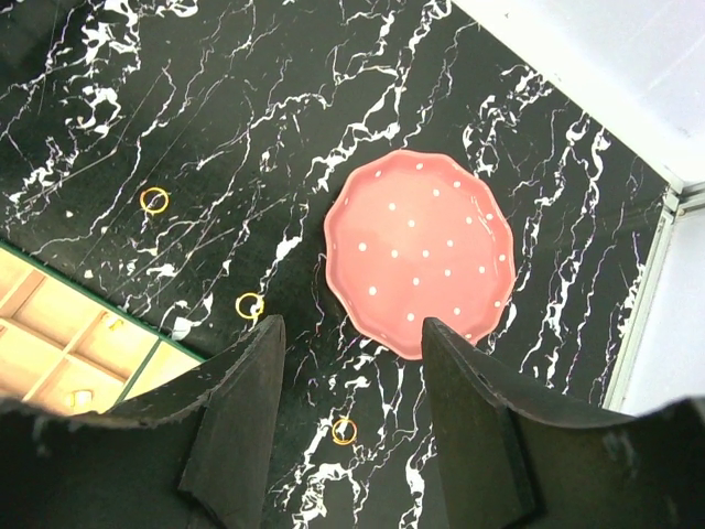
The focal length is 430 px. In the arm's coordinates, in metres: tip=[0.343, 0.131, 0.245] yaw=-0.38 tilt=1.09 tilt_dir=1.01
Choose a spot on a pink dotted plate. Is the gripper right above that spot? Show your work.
Pink dotted plate: at (416, 228)
Going straight down, the gripper lands at: (267, 343)
Error right in the image ≈ 0.137 m
Error up in the image ≈ 0.107 m
Image right, in the arm's axes = (cos(yaw), sin(yaw)) = (cos(-0.38), sin(-0.38)) = (0.929, -0.371)
Image up, in the arm's axes = (-sin(yaw), cos(yaw)) = (0.371, 0.929)
Move = error right · image right + error up · image up = 0.137 · (0.929, -0.371) + 0.107 · (0.371, 0.929) = (0.167, 0.049) m
Target = tip + move = (0.343, 0.131) + (0.167, 0.049) = (0.510, 0.180) m
Length of the move = √(0.167² + 0.049²) = 0.174 m
Lined up (within 0.02 m)? 0.174 ≥ 0.02, so no
